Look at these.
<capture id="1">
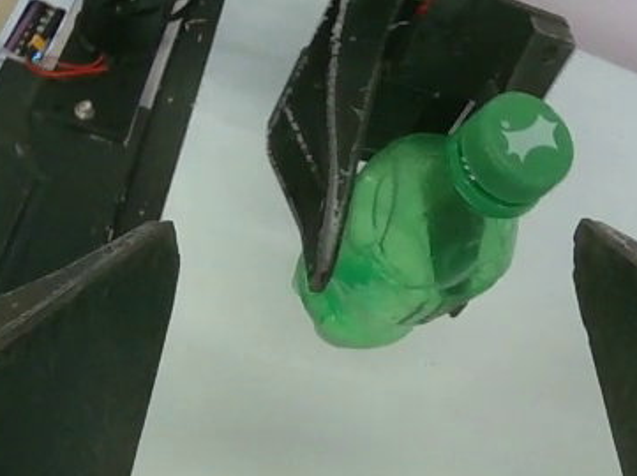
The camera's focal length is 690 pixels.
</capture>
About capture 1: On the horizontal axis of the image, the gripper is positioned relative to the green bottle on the left.
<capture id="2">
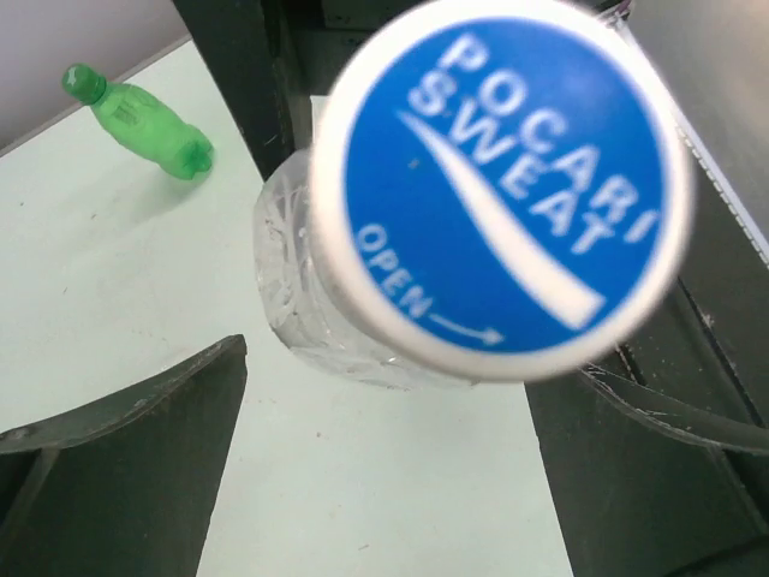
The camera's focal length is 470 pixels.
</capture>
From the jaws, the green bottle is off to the left as seen in the photo.
